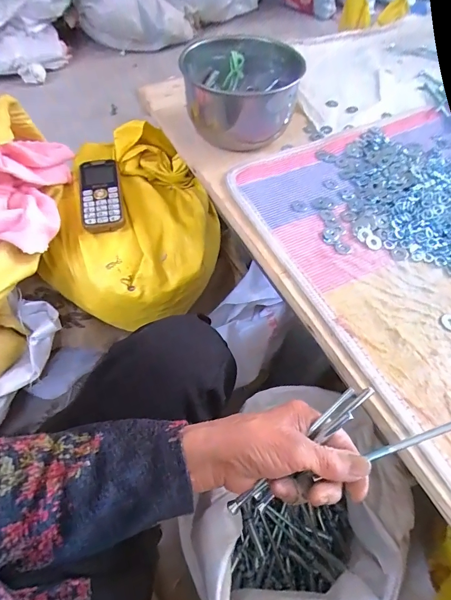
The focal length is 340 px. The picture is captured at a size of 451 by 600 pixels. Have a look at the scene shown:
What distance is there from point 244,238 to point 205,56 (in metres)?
0.347

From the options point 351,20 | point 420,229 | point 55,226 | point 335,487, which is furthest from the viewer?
point 351,20

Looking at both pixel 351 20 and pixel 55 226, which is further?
pixel 351 20

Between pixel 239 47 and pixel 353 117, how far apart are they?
0.707 ft

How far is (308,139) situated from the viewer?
1.760 ft

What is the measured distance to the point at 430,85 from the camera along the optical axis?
2.111 ft

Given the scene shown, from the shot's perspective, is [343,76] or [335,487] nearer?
[335,487]

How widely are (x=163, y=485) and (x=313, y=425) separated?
13.1cm

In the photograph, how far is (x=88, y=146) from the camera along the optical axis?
22.21 inches

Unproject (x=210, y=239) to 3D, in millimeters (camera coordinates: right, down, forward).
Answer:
(-23, -95, 535)

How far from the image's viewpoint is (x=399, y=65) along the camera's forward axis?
69.2 cm

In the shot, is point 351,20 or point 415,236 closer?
point 415,236

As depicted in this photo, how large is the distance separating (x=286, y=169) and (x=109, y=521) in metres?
0.455

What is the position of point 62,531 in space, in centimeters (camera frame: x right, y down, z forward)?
(-12.8, 18.3, 27.1)

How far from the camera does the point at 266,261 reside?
0.399m

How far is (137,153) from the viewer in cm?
55.0

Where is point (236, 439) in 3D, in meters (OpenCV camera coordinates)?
(0.008, 0.107, 0.262)

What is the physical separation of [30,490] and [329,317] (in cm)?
30.0

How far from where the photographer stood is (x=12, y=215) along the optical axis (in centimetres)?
43.3

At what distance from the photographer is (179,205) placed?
554mm

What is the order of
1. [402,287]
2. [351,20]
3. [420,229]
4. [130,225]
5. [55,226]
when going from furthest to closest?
1. [351,20]
2. [130,225]
3. [55,226]
4. [420,229]
5. [402,287]

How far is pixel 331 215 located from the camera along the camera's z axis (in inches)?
17.09

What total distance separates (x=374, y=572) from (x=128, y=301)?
0.456 meters
